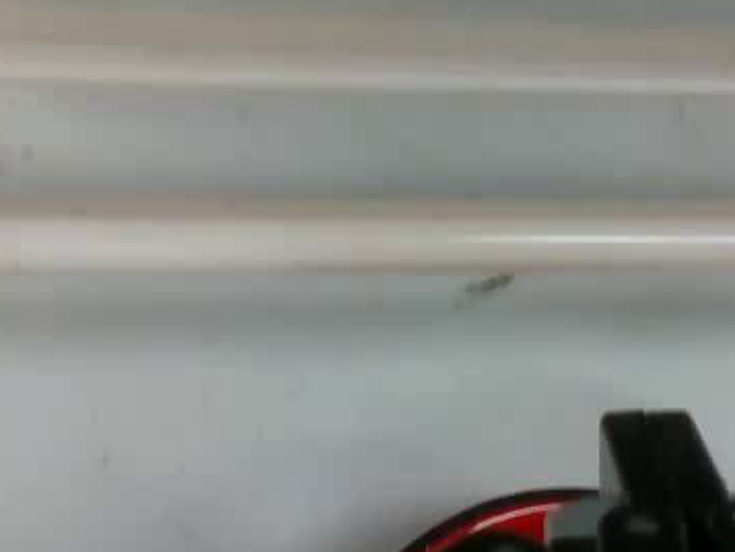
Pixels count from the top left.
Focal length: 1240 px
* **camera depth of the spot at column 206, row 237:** 0.305 m
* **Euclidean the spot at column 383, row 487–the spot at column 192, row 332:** 0.084 m
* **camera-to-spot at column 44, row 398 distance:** 0.413 m
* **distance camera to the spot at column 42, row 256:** 0.306 m
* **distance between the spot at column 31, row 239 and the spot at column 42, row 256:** 0.005 m
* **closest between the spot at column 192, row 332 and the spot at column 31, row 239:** the spot at column 31, row 239
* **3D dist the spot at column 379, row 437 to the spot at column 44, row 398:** 0.110 m
